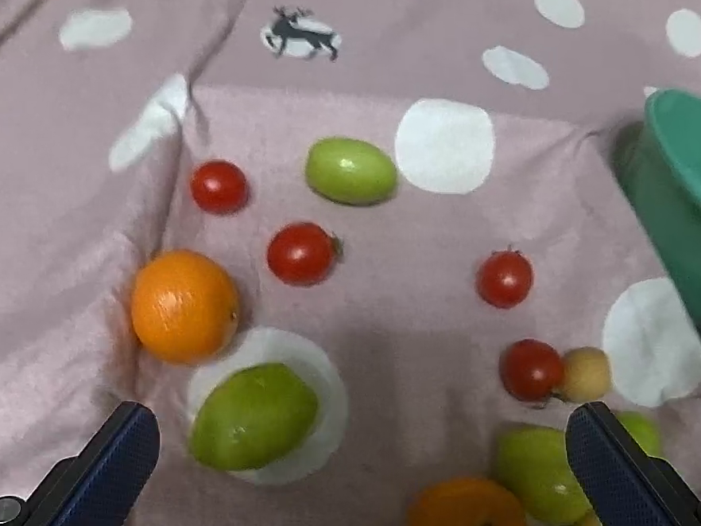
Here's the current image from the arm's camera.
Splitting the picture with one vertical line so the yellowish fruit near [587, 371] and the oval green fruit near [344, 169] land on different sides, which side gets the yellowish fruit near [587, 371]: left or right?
right
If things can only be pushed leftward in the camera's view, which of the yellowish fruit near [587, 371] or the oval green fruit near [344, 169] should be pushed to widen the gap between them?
the oval green fruit
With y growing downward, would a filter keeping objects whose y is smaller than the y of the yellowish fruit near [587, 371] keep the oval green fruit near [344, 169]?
yes
